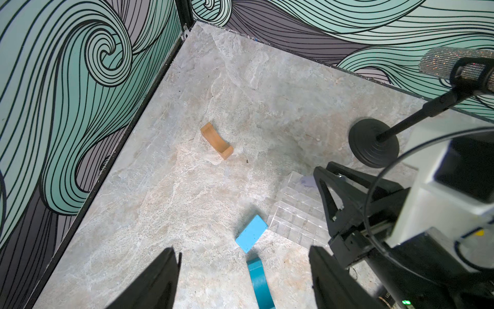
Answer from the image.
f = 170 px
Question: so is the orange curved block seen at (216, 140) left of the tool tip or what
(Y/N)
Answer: Y

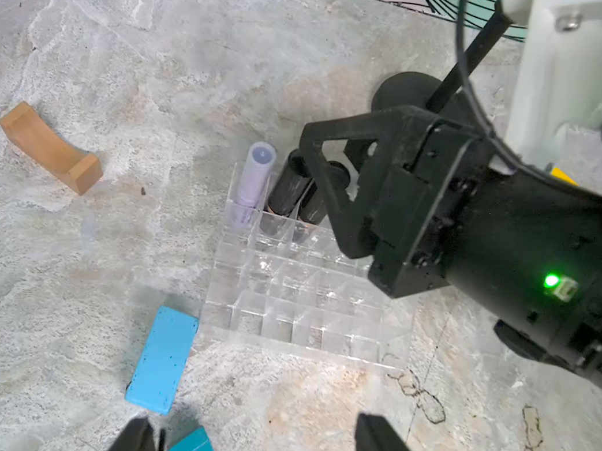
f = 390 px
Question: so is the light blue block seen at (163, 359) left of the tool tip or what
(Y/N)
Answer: Y

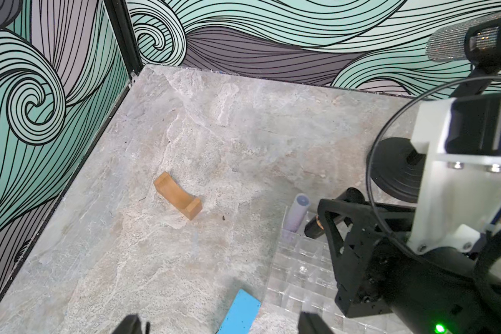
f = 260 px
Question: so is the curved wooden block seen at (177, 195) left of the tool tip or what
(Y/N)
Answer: Y

